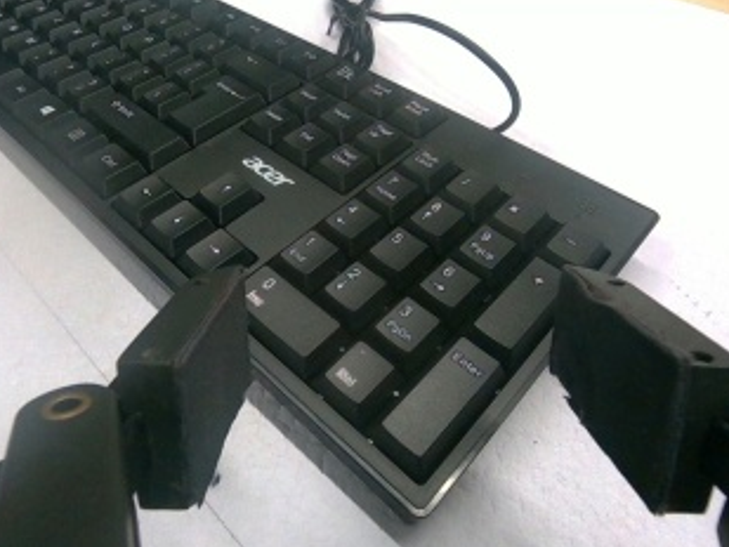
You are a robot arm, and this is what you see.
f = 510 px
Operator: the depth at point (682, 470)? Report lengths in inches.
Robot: 2.8
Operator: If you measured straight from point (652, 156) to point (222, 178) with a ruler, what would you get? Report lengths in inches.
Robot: 7.0
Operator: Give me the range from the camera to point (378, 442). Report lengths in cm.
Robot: 12.3
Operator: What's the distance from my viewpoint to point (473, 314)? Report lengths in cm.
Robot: 14.6
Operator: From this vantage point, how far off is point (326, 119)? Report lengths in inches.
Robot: 7.7
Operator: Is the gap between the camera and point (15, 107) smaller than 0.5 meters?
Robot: yes
